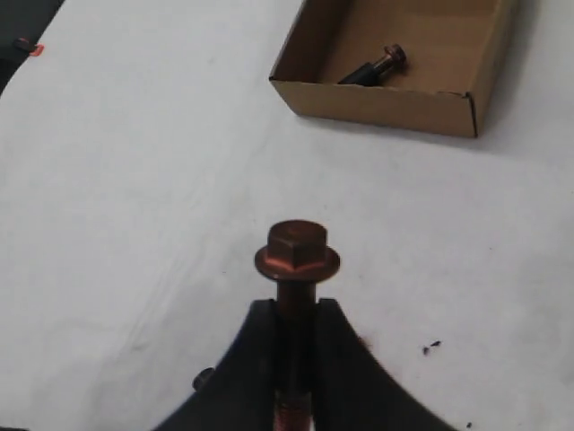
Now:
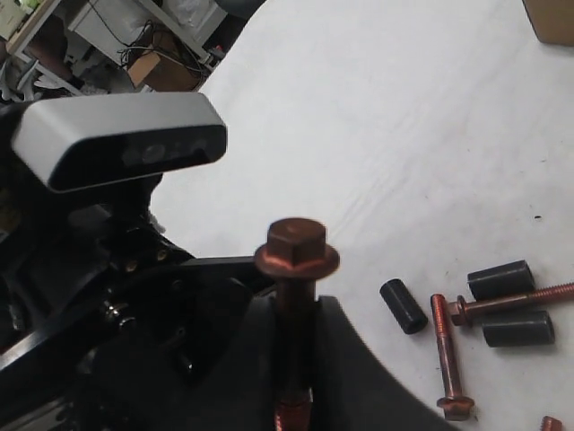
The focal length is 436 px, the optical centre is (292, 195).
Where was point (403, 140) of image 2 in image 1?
[194, 215]
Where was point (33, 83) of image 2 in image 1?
out of view
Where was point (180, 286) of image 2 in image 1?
moved
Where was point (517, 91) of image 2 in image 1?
[285, 160]
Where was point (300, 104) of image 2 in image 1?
[82, 183]
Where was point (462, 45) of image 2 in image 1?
[234, 116]
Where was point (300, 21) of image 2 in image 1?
[71, 87]
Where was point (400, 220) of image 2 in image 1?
[202, 301]
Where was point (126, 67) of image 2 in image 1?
out of view
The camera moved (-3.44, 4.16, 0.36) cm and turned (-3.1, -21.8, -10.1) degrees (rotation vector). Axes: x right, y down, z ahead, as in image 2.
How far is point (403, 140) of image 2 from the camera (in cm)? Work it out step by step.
Same point in image 1: (194, 215)
Lens distortion: small
Corrected for the turn = (194, 215) rotated by (3.1, 21.8, 10.1) degrees = (361, 189)
Disparity in y = 189 - 140 = 49 px
Pixels from centre = 189 - 195 = -6 px
Depth = (focal length · move down - pixels from centre · move ahead) / disparity = (436 · 4.16 - (-6) · 0.36) / 49 = (1813.76 - (-2.16)) / 49 = 1815.92 / 49 = 37.1 cm
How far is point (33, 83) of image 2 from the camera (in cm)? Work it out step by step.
Same point in image 1: out of view, so can't triangulate
Depth ≈ 236.3 cm
